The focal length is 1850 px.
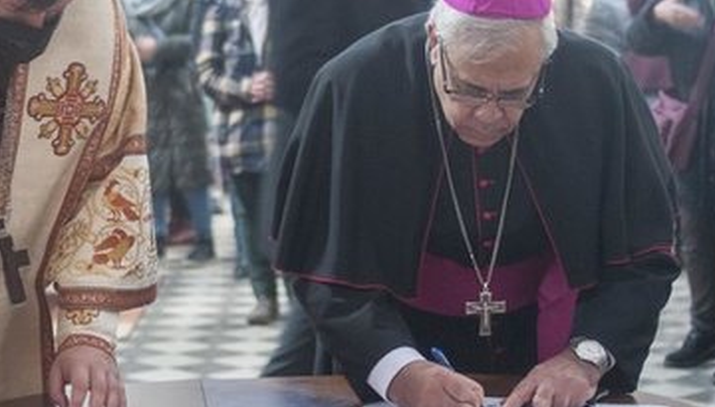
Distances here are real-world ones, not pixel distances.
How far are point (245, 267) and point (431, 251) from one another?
6.15 metres

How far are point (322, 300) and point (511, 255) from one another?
33 cm

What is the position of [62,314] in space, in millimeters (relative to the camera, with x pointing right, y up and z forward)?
(-465, -175, 2899)

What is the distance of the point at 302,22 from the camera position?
450 centimetres

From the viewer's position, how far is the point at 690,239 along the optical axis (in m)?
7.03

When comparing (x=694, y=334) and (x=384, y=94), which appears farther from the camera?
(x=694, y=334)

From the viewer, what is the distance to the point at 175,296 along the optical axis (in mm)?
8912

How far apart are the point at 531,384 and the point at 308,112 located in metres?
0.66

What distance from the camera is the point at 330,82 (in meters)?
3.13

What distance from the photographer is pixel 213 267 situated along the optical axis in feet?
32.6

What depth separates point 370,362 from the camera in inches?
113

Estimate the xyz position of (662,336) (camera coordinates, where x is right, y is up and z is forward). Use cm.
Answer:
(130, -57, 791)

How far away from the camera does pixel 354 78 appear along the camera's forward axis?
3.08 meters

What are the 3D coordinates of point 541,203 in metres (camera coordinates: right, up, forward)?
(0.30, 0.00, 3.03)

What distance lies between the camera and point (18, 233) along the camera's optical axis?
2898mm

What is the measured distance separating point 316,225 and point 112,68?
1.47ft

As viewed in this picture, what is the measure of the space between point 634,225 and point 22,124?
1.01m

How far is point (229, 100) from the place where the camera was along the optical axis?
8.18m

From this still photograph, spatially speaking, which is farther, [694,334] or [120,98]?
[694,334]

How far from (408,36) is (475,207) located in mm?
312

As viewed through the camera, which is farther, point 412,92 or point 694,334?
point 694,334
